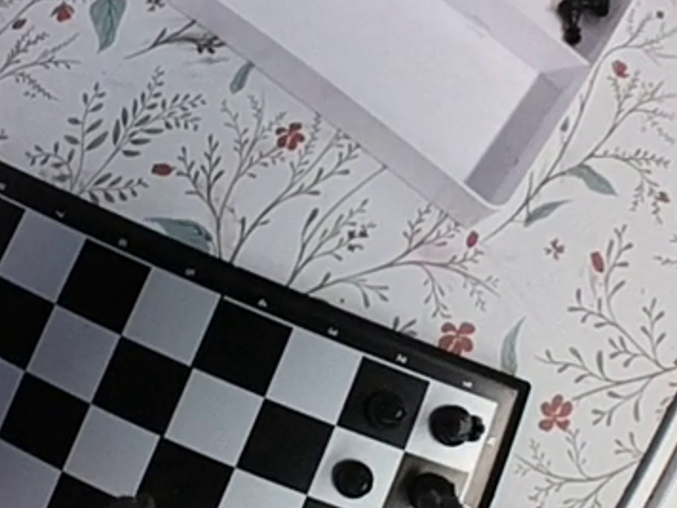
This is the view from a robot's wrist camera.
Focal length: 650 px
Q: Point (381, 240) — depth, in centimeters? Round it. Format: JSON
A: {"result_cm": 30}
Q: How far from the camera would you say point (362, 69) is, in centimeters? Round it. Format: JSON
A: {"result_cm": 31}
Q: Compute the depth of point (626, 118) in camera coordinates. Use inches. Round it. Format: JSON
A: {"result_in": 13}
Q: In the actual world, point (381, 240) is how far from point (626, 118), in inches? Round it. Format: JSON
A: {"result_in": 6}
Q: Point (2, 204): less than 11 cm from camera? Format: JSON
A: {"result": false}
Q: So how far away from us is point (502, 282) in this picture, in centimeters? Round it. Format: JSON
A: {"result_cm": 30}
